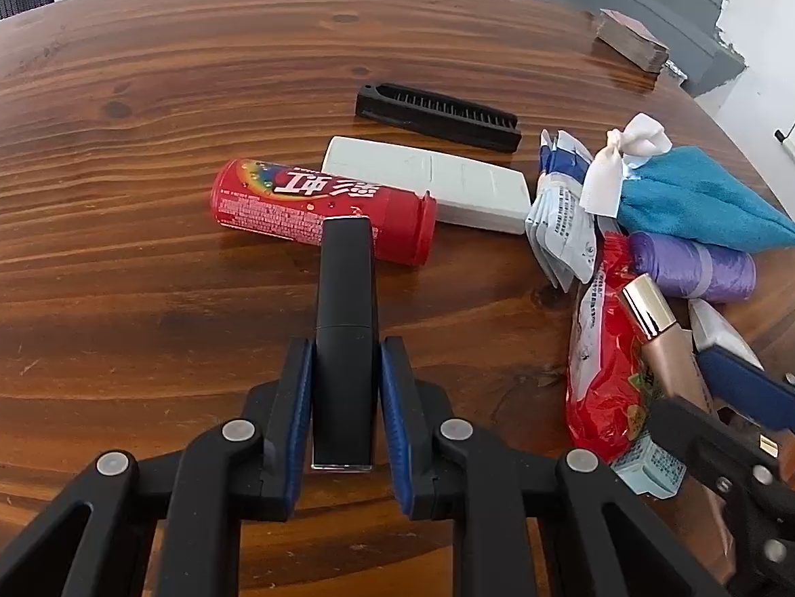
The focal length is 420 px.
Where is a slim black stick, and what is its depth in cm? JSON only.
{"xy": [343, 334], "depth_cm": 11.7}
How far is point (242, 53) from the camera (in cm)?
29.4
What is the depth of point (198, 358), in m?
0.144
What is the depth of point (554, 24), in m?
0.450
